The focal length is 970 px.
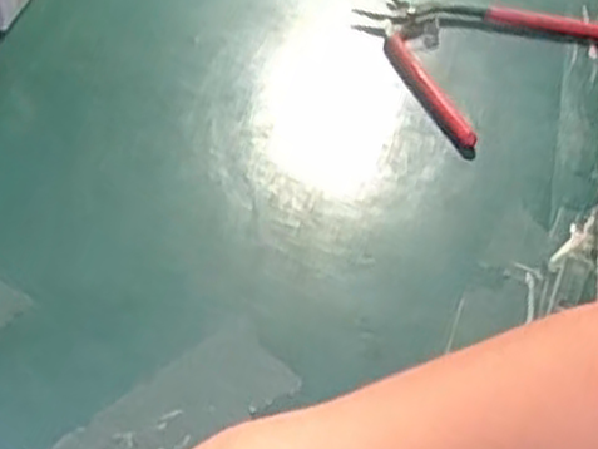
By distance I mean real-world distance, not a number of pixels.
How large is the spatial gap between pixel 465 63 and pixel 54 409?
0.322 metres

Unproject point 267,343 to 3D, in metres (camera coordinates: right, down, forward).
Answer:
(-0.013, 0.050, 0.411)

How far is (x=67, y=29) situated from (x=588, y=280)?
1.061 ft

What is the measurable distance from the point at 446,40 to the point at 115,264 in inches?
10.03

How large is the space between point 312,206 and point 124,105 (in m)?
0.130

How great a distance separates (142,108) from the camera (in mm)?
525

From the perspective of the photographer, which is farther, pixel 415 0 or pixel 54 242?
pixel 415 0

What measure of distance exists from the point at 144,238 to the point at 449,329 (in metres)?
0.145

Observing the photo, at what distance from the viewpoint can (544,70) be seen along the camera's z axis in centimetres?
58.4

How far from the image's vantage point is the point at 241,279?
17.26 inches

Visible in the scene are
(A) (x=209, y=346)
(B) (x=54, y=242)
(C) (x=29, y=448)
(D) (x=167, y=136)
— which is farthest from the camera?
(D) (x=167, y=136)

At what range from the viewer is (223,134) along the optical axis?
50.8cm

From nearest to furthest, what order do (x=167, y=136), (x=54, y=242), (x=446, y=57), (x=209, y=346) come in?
(x=209, y=346) < (x=54, y=242) < (x=167, y=136) < (x=446, y=57)

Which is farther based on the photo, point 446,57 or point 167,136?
point 446,57

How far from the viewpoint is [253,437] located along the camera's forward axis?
0.906 feet

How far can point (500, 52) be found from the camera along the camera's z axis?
59.0 cm

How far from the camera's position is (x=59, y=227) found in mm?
455

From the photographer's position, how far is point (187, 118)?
1.708 feet

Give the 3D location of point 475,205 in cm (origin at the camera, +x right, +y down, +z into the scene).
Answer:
(8.5, -1.0, 48.1)

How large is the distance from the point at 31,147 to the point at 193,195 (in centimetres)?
9.3

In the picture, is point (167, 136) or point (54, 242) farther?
point (167, 136)

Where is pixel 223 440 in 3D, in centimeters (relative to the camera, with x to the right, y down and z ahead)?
(-2.1, 6.1, 27.6)

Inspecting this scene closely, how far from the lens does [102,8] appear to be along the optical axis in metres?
0.584
